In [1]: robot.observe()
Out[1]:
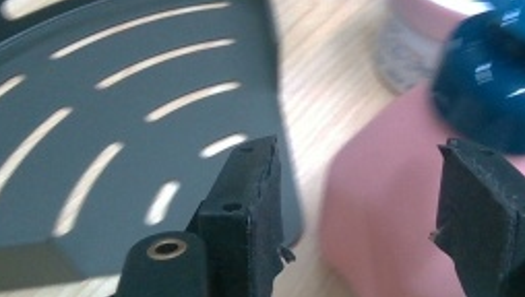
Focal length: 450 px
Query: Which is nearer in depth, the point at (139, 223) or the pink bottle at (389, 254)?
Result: pink bottle at (389, 254)
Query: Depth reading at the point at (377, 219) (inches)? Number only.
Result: 6
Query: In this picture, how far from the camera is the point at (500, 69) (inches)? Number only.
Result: 4
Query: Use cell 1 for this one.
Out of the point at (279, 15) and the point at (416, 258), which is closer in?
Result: point at (416, 258)
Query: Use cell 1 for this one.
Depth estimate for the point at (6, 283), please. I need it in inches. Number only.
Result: 8
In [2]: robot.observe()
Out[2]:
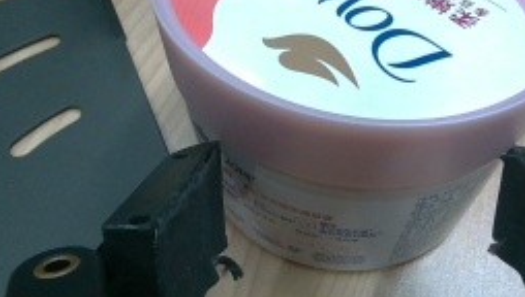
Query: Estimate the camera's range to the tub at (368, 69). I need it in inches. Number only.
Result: 3
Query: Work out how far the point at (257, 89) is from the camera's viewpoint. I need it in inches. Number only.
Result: 3
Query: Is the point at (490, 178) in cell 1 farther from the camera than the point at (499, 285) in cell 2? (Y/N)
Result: N
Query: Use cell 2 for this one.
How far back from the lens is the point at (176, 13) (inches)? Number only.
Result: 4
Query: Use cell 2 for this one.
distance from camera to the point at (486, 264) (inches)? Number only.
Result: 5
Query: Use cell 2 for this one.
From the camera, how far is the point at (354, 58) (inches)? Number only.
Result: 3
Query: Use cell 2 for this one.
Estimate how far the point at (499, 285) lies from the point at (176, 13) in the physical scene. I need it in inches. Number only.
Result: 5
